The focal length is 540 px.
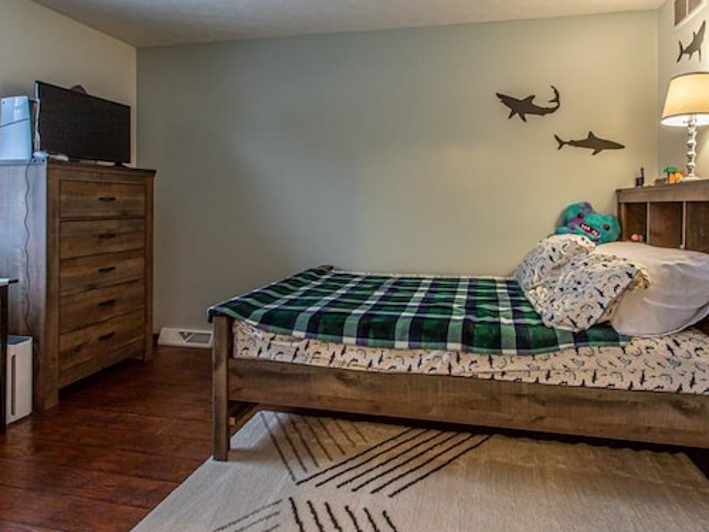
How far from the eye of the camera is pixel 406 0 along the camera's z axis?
3330 mm

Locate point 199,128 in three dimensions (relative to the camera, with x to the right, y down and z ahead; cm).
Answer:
(-121, -108, 427)

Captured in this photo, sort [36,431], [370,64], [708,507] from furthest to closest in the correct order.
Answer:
[370,64], [36,431], [708,507]

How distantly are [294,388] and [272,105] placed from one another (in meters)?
2.51

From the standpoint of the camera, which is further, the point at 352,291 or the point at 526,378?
the point at 352,291

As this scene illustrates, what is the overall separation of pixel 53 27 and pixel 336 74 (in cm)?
189

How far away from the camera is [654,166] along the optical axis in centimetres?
352

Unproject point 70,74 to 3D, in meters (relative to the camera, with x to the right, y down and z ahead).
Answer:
(-1.94, -1.31, 3.74)

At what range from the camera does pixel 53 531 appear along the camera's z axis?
1884 mm

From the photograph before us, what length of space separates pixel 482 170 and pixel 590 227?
2.66 feet

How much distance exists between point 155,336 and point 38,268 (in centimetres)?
150

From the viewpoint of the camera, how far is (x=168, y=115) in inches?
170

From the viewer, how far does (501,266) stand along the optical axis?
12.5 feet

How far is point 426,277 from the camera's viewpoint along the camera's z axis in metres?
3.67

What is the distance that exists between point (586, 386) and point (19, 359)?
2.77m

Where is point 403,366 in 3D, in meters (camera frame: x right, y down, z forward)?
(0.20, 0.42, 2.26)

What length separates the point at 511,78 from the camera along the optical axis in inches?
146

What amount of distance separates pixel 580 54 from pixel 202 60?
2772mm

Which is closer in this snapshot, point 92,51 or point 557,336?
point 557,336

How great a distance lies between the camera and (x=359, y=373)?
7.53 feet

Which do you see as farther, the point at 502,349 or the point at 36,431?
the point at 36,431

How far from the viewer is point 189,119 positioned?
4.28 m

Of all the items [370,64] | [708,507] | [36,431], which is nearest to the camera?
[708,507]
